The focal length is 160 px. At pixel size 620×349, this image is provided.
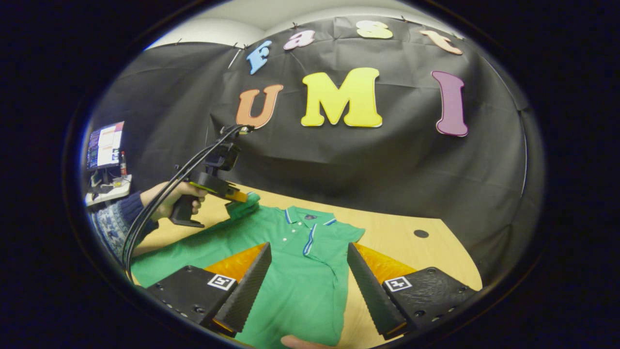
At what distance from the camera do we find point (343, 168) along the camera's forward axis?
0.614 m

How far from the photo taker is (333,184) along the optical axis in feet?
2.141

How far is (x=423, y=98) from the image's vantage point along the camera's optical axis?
384 millimetres

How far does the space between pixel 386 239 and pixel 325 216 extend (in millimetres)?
221

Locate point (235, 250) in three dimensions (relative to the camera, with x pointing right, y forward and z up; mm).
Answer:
(-180, 296, -190)

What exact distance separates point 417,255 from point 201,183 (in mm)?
511

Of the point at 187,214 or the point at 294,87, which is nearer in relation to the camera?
the point at 187,214

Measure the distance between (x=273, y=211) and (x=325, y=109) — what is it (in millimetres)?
501

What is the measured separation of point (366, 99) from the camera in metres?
0.500

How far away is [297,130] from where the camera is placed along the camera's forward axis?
2.180 feet

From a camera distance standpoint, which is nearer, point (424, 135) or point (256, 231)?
point (256, 231)

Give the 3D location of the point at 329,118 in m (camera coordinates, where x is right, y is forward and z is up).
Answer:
(0.073, 0.592, 0.288)

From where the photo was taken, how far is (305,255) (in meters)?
0.303

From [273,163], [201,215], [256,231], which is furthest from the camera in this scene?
[273,163]

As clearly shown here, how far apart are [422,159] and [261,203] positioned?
0.652 m

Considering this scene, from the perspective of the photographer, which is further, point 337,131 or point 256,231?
point 337,131

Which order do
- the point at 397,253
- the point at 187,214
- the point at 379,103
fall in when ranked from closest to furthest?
1. the point at 187,214
2. the point at 397,253
3. the point at 379,103

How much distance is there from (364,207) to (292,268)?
442mm

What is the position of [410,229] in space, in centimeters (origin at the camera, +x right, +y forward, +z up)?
(32.3, 40.9, -18.8)

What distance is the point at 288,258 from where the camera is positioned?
29.5 cm

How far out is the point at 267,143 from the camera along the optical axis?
73.4 cm

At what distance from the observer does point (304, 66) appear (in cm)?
58.9

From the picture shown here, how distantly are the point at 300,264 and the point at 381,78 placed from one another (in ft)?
2.460
